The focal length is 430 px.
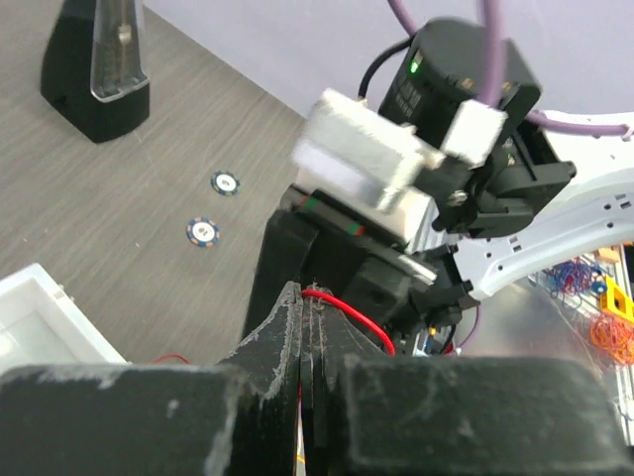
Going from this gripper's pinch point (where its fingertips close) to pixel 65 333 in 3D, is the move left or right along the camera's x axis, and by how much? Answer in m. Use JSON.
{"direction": "left", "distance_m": 0.221}

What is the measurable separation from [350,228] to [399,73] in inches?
3.49

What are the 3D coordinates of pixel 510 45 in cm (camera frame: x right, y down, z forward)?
(9.8, -9.8, 21.6)

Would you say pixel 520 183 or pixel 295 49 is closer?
pixel 520 183

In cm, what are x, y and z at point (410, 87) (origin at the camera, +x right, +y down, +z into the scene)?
(4.6, -7.3, 20.9)

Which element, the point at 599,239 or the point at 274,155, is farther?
the point at 274,155

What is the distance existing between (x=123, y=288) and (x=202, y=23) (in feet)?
1.62

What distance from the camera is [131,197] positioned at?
515 millimetres

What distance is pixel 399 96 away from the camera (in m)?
0.22

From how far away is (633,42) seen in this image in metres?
0.55

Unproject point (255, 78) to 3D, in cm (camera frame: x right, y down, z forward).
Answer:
(-10.6, -27.2, 73.1)

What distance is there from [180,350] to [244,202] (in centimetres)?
22.0

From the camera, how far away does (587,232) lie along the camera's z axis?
0.43 metres

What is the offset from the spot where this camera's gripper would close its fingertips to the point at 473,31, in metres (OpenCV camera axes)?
(0.081, -0.122, 0.064)

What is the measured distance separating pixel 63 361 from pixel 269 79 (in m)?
0.54

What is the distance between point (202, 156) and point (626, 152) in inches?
19.04

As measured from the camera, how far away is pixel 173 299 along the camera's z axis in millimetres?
477

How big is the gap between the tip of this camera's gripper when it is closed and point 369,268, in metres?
0.04

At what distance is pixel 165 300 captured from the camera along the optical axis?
473 mm

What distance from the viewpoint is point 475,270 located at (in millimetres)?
470

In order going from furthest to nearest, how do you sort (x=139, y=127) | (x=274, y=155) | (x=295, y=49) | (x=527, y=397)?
(x=295, y=49)
(x=274, y=155)
(x=139, y=127)
(x=527, y=397)

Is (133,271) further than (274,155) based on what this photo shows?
No

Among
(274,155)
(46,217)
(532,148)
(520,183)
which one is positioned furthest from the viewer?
(274,155)

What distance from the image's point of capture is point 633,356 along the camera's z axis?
2.544ft

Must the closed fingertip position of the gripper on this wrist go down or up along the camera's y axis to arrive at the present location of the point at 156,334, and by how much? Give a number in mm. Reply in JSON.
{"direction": "down", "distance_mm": 83}

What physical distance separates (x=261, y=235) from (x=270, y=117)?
23.2cm

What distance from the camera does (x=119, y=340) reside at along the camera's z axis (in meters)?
0.43
